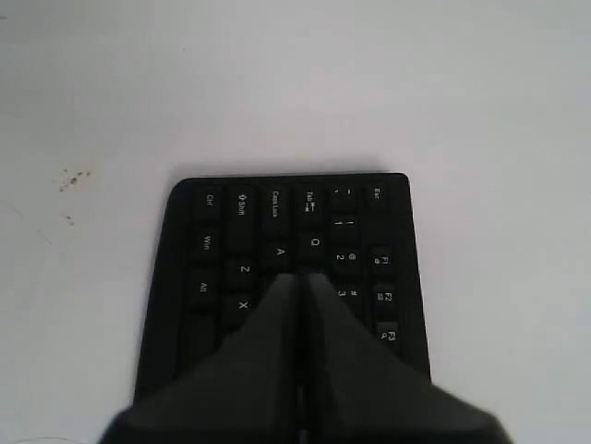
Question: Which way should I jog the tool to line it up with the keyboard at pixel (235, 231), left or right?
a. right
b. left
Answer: b.

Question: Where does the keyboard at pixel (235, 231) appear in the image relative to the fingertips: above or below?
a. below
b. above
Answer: b.

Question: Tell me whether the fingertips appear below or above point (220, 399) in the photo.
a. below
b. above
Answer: b.

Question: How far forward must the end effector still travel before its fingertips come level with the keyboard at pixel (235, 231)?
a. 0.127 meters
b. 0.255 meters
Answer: a.

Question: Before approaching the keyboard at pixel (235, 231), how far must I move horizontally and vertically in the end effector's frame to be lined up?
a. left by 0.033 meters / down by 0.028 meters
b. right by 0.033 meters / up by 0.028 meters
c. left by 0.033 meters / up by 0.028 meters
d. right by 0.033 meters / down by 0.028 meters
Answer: a.

